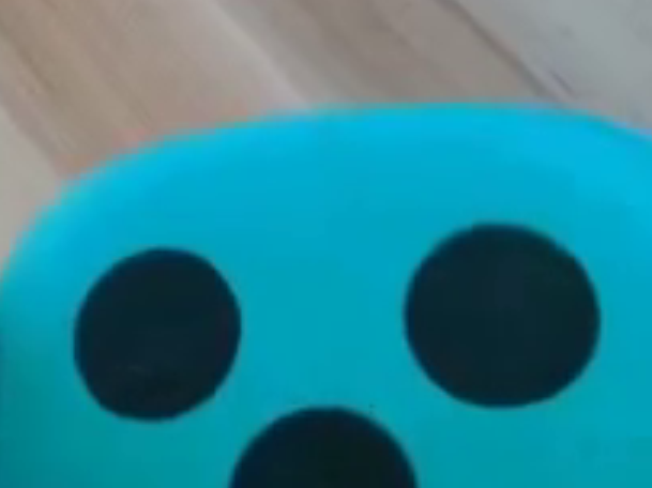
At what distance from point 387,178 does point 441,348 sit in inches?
0.69

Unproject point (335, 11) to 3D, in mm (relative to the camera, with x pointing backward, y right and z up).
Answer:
(-195, 2, 44)

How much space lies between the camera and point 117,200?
106mm

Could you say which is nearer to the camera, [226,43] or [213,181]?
[213,181]

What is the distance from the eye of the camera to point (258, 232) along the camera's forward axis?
103 mm

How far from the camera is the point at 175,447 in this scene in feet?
0.324

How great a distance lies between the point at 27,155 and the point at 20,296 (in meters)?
0.091

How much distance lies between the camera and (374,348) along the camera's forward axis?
0.099 m

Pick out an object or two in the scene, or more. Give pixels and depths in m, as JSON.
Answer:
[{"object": "turquoise die", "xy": [383, 428], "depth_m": 0.097}]

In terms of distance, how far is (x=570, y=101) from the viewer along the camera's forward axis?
0.626 ft

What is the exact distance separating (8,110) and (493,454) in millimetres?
130

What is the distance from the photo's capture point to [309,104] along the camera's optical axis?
191mm

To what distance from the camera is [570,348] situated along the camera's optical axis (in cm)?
9.7

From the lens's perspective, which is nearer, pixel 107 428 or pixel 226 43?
pixel 107 428

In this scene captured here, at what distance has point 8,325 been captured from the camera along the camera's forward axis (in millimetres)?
104

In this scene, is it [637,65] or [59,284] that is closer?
[59,284]

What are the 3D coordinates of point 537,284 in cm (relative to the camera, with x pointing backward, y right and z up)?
(-9.8, 1.9, -0.4)
